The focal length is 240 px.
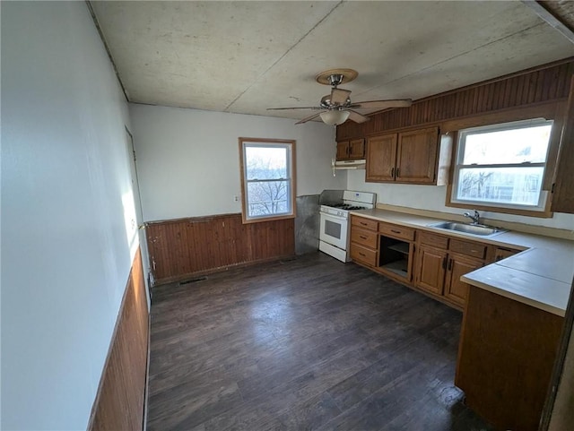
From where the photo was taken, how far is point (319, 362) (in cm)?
204

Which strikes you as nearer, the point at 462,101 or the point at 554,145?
the point at 554,145

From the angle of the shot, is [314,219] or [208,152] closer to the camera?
[208,152]

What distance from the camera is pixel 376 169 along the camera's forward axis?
388cm

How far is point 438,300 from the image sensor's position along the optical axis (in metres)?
2.93

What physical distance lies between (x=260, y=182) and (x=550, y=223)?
3.53 meters

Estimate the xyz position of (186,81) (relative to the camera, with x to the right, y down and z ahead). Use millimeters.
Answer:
(-998, -1331, 2373)

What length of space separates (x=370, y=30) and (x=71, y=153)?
1.78m

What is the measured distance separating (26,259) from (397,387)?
223 centimetres

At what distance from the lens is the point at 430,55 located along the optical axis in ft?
6.28

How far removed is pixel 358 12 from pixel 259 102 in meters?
1.93

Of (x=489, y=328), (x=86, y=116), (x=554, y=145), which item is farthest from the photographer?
(x=554, y=145)

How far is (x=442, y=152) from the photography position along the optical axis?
3033mm

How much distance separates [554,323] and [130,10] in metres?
2.86

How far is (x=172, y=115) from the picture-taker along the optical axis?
3.28m

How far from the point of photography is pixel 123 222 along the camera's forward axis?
1.68 meters

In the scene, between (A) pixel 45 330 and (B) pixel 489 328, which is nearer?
(A) pixel 45 330

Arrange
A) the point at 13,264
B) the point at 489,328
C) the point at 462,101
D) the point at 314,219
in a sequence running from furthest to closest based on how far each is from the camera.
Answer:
the point at 314,219
the point at 462,101
the point at 489,328
the point at 13,264

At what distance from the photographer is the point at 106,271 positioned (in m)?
1.07

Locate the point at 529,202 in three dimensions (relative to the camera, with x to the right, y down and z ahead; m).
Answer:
(2.55, -0.14, 2.52)

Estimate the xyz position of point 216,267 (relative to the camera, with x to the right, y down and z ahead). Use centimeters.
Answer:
(-113, 83, 384)

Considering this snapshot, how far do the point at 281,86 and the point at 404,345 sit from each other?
112 inches

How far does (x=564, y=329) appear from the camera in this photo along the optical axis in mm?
734
